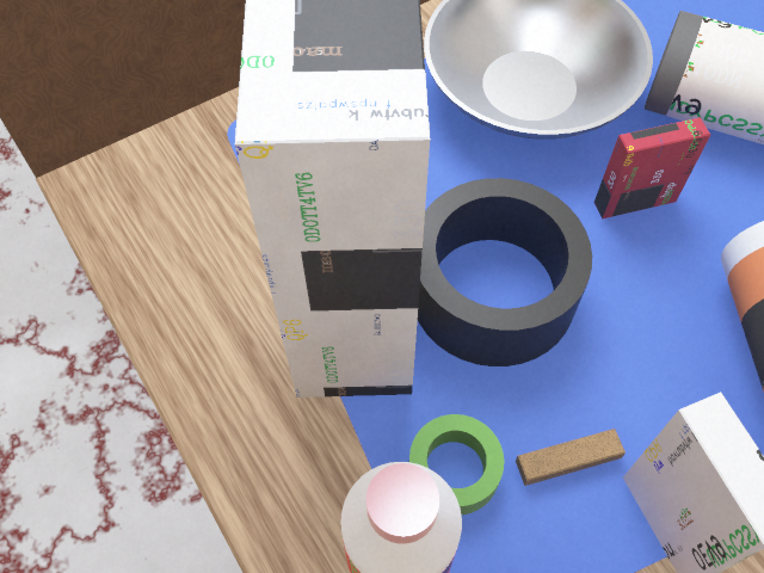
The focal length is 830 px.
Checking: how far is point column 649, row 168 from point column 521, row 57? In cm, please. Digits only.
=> 15.5
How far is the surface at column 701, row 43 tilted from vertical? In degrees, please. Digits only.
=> 72
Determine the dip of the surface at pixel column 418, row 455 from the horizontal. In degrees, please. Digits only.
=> 0
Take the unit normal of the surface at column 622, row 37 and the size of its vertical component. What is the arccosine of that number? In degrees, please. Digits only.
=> 50
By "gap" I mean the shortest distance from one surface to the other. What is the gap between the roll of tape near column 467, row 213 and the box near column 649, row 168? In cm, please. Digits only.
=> 4.1
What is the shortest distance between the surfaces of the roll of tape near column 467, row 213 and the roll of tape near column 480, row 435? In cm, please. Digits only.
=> 4.0
